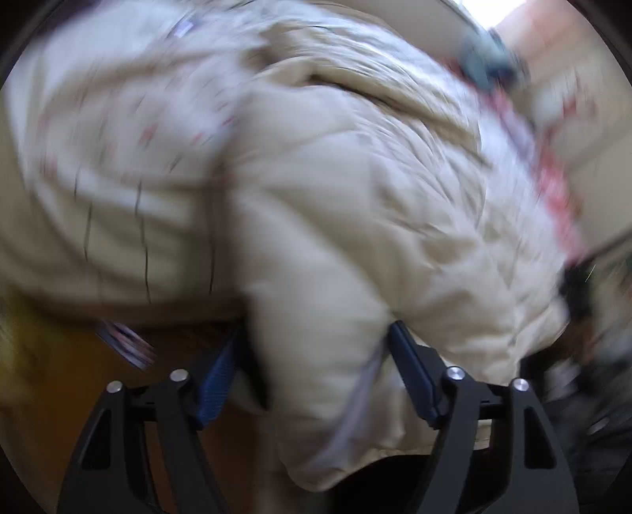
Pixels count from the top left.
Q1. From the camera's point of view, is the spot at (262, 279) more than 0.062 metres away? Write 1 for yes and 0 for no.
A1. 1

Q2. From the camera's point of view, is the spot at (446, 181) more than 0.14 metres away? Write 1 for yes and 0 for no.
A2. 1

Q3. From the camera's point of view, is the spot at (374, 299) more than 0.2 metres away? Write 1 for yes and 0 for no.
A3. 0

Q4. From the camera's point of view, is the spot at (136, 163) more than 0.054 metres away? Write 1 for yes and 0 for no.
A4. 1

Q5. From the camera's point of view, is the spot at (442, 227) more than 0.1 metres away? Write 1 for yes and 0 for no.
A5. 1

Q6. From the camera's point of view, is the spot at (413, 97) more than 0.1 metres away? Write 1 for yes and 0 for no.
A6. 1

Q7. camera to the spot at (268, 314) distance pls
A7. 0.099 metres

